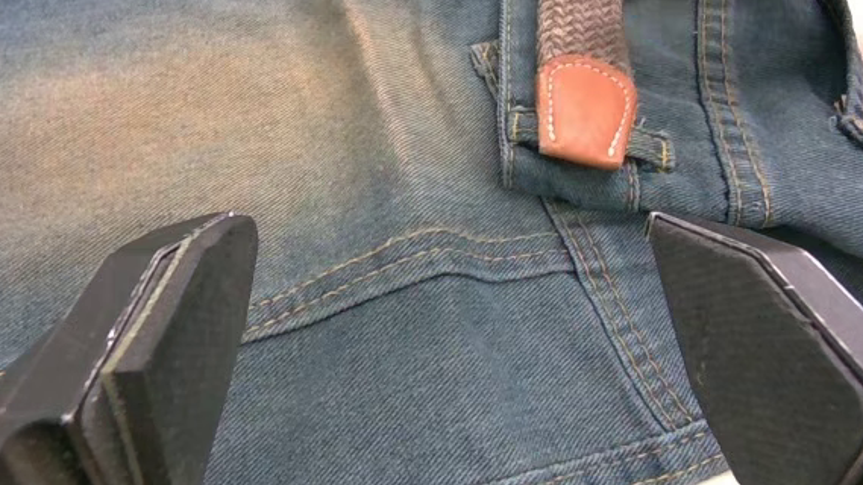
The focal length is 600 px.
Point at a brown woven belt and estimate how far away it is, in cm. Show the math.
Position in the image: (586, 87)
Edge pixels: (540, 3), (620, 7)
Apparent size = √((620 − 540)² + (7 − 3)²) = 80 px
Physical size ≈ 2.7 cm
Depth = focal length × physical size / apparent size = 600 × 2.7 / 80 = 20.2 cm
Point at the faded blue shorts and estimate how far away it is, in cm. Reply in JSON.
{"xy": [278, 35], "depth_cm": 20.3}
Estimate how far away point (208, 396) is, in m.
0.078
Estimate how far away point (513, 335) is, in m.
0.167
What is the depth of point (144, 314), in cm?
6.6
